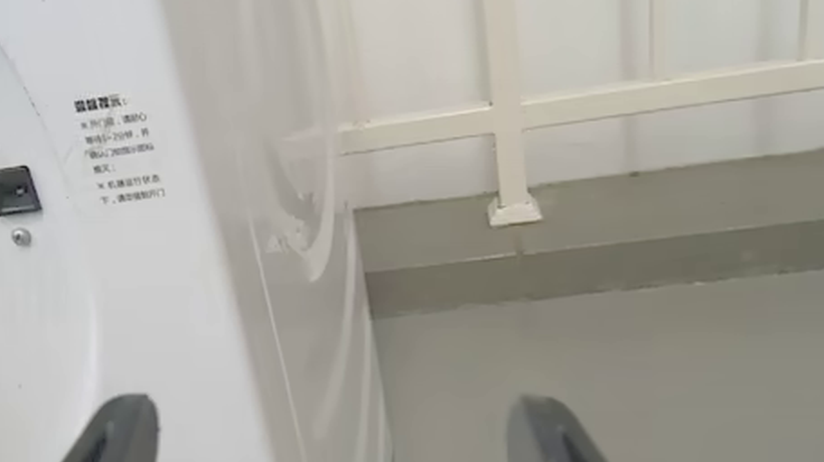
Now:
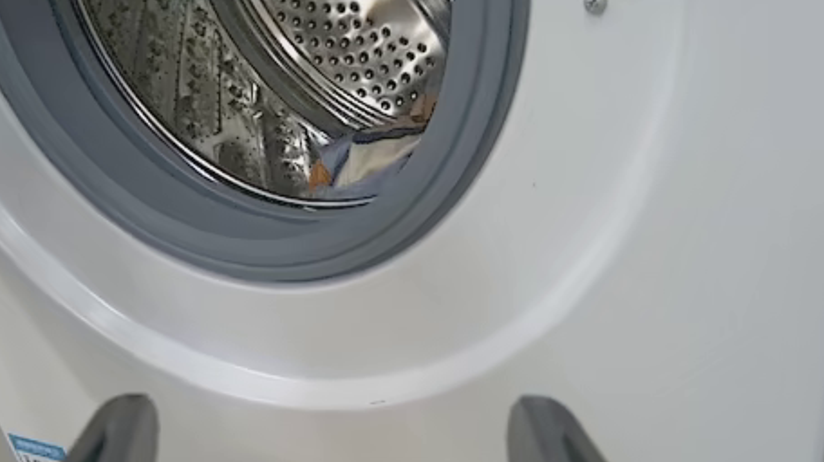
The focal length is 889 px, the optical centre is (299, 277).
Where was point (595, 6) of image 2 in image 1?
[21, 239]
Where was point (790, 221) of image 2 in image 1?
[205, 394]
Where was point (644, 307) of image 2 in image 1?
out of view
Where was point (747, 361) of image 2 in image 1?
out of view
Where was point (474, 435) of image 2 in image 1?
out of view
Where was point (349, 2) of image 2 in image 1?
out of view
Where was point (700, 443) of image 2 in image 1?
out of view
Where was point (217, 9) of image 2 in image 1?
out of view
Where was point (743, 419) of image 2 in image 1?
out of view
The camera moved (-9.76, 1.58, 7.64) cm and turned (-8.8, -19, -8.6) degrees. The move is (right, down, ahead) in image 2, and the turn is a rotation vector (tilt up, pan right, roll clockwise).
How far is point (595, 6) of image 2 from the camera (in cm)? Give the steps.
Same point in image 1: (21, 239)
Lens distortion: small
Without the rotation = (21, 239) rotated by (8.8, 19, 8.6) degrees = (340, 86)
Shift in x = 340 - 595 = -255 px
Pixels from centre = 340 - 299 = 41 px
Depth = (focal length * move right - pixels from centre * move ahead) / shift = (889 * (-9.76) - 41 * 7.64) / (-255) = (-8676.64 - 313.24) / (-255) = -8989.88 / (-255) = 35.3 cm
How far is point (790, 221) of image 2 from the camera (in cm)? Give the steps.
Same point in image 1: (205, 394)
Lens distortion: small
Without the rotation = (205, 394) rotated by (8.8, 19, 8.6) degrees = (496, 264)
Shift in x = 496 - 790 = -294 px
Pixels from centre = 496 - 299 = 197 px
Depth = (focal length * move right - pixels from centre * move ahead) / shift = (889 * (-9.76) - 197 * 7.64) / (-294) = (-8676.64 - 1505.08) / (-294) = -10181.72 / (-294) = 34.6 cm
